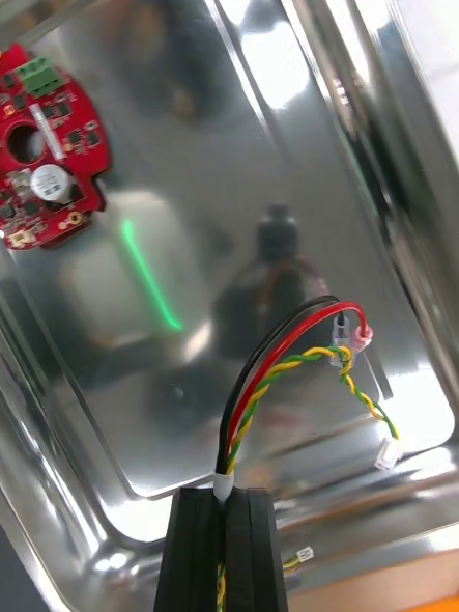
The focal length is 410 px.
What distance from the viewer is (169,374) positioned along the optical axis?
215 millimetres

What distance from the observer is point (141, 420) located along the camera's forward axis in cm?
22.1

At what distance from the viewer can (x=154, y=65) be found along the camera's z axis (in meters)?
0.19

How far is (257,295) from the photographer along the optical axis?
202mm

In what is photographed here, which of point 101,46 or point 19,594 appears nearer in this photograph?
point 101,46

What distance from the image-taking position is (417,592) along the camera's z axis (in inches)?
8.70

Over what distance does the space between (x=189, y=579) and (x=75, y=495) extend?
6.96 inches

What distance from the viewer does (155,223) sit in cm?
20.2

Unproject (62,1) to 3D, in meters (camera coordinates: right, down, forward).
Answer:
(-0.079, -0.144, 0.189)

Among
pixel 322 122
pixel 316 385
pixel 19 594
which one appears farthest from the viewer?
pixel 19 594

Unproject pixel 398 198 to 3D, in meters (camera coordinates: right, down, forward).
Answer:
(0.076, -0.049, 0.184)

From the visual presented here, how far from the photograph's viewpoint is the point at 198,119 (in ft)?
0.63

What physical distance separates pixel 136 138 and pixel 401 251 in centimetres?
13.7

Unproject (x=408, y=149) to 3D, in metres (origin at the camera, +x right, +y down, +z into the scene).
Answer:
(0.072, -0.063, 0.163)

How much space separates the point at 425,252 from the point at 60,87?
186 millimetres

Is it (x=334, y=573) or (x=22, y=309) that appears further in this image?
(x=22, y=309)

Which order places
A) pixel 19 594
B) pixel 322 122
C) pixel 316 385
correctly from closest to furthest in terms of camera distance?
pixel 322 122
pixel 316 385
pixel 19 594

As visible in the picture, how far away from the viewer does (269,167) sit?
0.19 m

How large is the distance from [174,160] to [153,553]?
21.3 cm

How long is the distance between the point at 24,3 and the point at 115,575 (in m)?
0.30

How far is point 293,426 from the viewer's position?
21.2 cm

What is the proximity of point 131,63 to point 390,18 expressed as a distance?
114 millimetres

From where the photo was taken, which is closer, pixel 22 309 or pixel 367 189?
pixel 367 189
